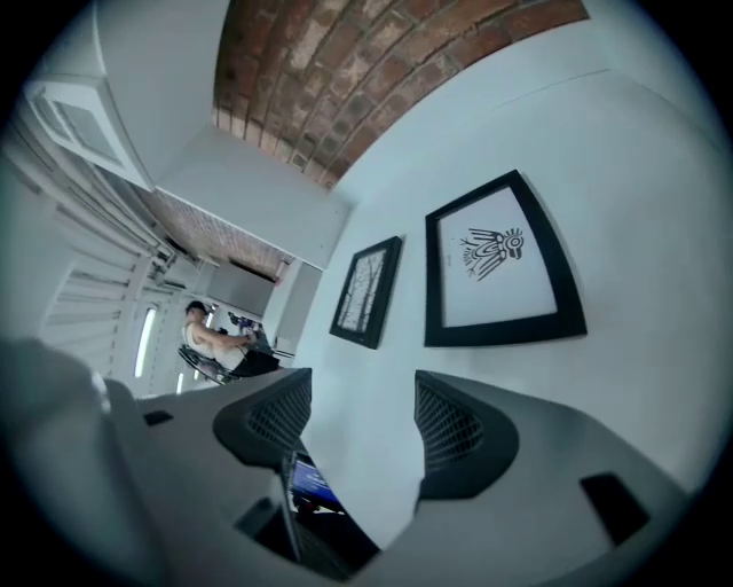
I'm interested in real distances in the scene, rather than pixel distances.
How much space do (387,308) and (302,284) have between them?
89.0cm

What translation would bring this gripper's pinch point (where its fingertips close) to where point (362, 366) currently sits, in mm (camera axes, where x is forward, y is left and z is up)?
(107, -5, -46)

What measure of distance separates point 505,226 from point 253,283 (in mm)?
2601

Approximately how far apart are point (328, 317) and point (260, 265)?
197.7cm

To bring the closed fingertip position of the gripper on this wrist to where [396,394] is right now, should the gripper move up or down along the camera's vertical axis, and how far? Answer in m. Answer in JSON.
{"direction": "down", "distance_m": 0.052}

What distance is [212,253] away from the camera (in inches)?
81.16

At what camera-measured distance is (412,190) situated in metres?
0.266

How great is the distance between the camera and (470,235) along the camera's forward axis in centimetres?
15.2

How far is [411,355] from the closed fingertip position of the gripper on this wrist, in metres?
0.078

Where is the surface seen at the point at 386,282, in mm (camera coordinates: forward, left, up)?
(220, -28, 9)

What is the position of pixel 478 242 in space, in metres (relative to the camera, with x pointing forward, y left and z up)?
(0.143, -0.106, 0.044)

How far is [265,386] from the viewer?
0.064 m

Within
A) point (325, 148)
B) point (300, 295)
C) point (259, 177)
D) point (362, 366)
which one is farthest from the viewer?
point (300, 295)

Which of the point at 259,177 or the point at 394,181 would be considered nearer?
the point at 394,181

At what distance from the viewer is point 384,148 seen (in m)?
0.319

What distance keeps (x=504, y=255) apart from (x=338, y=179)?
0.574 metres

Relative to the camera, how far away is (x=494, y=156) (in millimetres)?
148

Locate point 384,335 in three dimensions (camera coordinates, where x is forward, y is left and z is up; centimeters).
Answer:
(20.3, -2.4, -5.4)

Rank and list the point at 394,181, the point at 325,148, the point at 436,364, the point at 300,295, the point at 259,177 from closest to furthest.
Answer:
the point at 436,364
the point at 394,181
the point at 259,177
the point at 325,148
the point at 300,295

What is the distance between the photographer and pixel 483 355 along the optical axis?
0.358 ft

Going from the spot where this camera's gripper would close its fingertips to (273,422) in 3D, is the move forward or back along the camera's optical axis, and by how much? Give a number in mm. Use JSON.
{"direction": "back", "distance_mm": 48}

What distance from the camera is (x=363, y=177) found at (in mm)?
410

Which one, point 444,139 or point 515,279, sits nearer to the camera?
point 515,279

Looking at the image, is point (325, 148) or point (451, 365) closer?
point (451, 365)

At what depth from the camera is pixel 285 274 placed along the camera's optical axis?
59.25 inches

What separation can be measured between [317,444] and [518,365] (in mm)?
305

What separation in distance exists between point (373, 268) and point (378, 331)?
0.098m
